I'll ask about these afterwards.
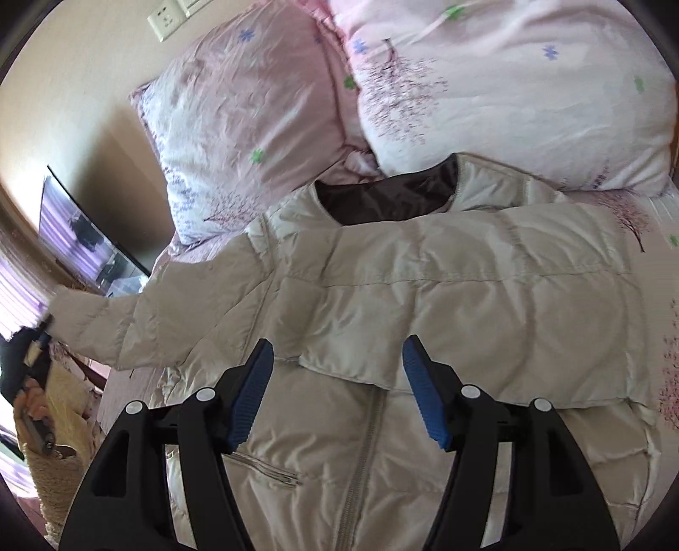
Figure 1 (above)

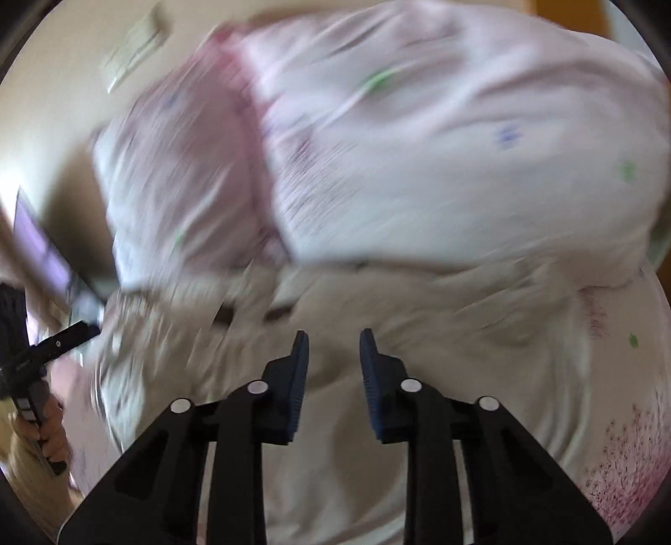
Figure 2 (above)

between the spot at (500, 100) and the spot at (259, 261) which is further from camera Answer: the spot at (259, 261)
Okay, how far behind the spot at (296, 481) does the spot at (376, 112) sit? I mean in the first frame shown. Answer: 13.9 centimetres
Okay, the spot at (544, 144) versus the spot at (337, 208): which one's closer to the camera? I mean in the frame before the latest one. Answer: the spot at (544, 144)
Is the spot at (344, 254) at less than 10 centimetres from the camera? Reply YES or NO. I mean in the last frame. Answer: NO
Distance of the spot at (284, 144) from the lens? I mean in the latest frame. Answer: 24.3 centimetres
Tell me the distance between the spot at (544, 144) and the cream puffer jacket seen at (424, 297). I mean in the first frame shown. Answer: 22.3 centimetres
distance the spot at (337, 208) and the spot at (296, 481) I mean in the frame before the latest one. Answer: 31.0 centimetres
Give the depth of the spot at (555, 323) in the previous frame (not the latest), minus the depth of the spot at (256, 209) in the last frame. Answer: -21.1 centimetres
